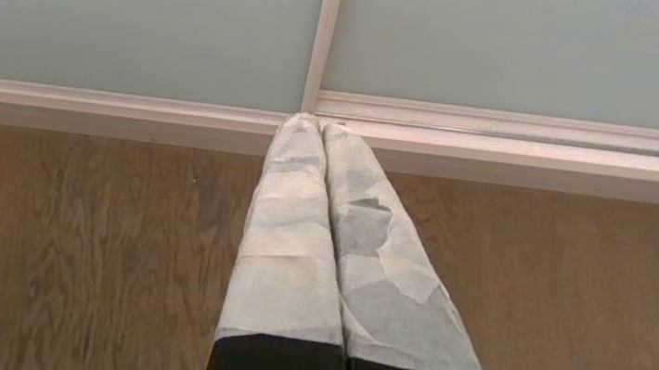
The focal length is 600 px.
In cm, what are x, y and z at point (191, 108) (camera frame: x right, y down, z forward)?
(-17.7, -9.8, 74.8)

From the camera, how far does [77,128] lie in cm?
77.6

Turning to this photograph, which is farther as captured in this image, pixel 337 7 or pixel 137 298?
pixel 137 298

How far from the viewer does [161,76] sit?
68.9 centimetres

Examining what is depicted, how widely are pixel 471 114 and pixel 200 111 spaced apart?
0.330m

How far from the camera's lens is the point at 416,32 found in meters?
0.589

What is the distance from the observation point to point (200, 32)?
1.995 feet

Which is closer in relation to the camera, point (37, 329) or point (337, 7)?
point (337, 7)

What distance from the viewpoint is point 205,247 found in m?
0.754

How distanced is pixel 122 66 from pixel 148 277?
10.24 inches

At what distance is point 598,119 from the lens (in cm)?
71.4

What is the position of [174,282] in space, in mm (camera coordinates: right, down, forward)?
(-194, 121, 730)

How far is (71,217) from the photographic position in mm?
738

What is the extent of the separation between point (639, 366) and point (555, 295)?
0.129 meters

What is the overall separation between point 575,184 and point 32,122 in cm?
74.0

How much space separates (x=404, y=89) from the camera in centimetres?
67.5

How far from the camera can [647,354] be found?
0.803 m

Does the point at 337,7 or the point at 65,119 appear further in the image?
the point at 65,119

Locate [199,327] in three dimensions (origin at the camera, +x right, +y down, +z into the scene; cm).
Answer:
(-15.9, 17.3, 71.3)

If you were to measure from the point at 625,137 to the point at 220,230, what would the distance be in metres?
0.503

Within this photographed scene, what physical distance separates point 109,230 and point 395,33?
42.8cm
